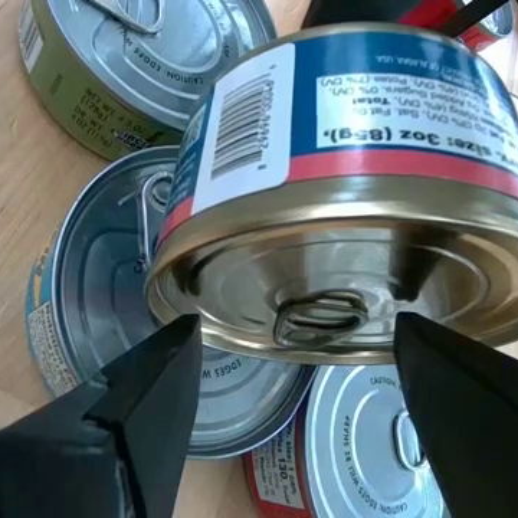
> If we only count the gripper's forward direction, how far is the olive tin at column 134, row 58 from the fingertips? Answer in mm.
Roughly 58 millimetres ahead of the tips.
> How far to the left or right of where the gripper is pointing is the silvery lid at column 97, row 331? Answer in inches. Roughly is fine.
2 inches to the left, roughly.
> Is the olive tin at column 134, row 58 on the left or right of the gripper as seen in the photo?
Hmm, left.
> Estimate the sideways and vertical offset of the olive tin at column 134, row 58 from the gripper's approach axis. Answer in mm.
Move the gripper 43 millimetres to the left and 62 millimetres up.
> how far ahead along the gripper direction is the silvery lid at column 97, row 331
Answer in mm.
7 millimetres from the fingertips.
